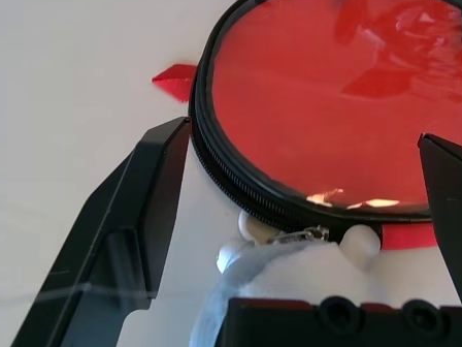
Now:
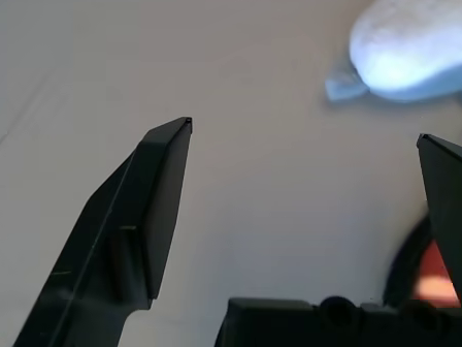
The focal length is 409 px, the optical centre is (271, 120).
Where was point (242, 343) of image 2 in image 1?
on the gripper
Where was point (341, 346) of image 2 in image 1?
on the gripper
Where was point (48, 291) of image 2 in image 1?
on the gripper
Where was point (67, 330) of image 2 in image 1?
on the gripper
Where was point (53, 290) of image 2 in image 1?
on the gripper
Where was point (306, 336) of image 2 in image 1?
on the gripper
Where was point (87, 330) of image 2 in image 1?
on the gripper
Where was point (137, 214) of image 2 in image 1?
on the gripper
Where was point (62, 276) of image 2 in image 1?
on the gripper
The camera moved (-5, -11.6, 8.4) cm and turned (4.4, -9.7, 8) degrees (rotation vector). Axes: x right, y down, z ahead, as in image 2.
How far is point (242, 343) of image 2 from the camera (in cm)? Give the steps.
In image 1: it moves with the camera, so can't triangulate
Estimated depth ≈ 5.6 cm
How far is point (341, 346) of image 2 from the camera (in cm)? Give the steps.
In image 1: it moves with the camera, so can't triangulate
Estimated depth ≈ 5.6 cm
